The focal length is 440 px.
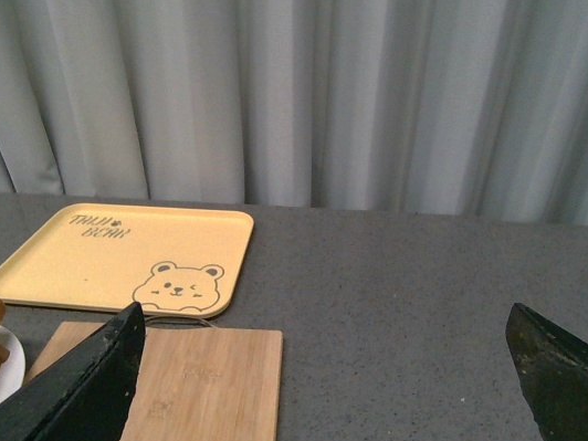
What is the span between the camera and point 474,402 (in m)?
0.410

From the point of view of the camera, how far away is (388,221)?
69.8cm

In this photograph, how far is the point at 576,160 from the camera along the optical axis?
681 millimetres

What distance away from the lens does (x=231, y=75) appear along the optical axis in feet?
2.055

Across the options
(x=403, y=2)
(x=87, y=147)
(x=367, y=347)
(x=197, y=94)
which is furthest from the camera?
(x=87, y=147)

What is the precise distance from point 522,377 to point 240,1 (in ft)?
1.984

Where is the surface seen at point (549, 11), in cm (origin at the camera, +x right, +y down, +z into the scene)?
(33.8, -27.6, 58.3)

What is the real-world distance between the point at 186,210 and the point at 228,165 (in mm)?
98

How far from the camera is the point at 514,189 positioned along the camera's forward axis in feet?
2.308

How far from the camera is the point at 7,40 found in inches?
24.00

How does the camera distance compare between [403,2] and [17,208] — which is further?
[17,208]

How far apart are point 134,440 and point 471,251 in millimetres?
485

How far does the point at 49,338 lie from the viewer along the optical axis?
468mm

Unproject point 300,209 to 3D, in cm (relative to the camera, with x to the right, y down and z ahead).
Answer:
(1.0, -1.8, 72.7)

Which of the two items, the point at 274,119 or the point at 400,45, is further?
the point at 274,119

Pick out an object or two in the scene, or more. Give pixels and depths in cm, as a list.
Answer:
- grey curtain (291, 67): 60.7 cm
- plate (11, 363): 40.6 cm

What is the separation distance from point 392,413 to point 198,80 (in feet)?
1.590

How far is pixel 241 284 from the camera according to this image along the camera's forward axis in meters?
0.551
